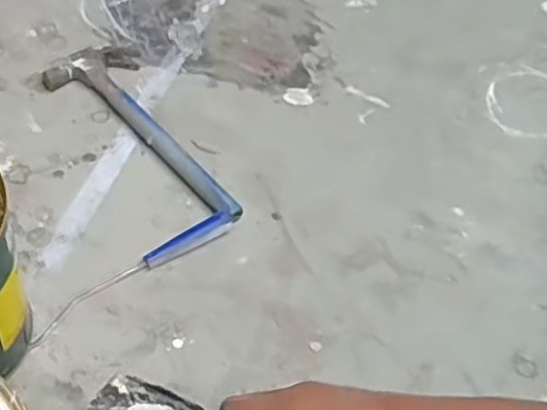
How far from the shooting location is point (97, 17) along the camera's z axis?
3.295 ft

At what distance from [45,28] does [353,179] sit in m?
0.49

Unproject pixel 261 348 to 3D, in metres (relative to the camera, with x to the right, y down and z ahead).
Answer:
(-0.018, 0.150, 0.721)

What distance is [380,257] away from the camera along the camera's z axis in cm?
83.8

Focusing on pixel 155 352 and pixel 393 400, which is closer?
pixel 393 400

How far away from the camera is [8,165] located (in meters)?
0.80

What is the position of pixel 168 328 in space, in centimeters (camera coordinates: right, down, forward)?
(-11.4, 13.0, 71.4)

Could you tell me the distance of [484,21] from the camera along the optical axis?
1172 mm

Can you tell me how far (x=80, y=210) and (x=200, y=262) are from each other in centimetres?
15.9

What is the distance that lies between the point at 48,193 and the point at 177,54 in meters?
0.31

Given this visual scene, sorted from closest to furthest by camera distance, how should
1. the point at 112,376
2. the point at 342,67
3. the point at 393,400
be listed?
1. the point at 393,400
2. the point at 112,376
3. the point at 342,67

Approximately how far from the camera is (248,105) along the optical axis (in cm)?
94.9

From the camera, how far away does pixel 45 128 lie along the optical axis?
848 mm

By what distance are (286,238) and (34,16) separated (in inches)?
19.88

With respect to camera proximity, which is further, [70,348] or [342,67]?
[342,67]

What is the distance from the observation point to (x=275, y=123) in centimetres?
93.3

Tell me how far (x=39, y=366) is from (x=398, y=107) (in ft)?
1.96

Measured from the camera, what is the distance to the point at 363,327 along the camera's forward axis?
2.508ft

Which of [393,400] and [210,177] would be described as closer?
[393,400]

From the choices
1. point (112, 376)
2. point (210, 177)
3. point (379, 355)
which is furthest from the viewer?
point (210, 177)

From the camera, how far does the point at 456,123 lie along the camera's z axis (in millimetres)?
994

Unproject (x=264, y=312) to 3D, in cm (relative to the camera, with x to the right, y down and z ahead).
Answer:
(-1.5, 11.6, 74.8)

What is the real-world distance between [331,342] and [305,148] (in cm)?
27.7
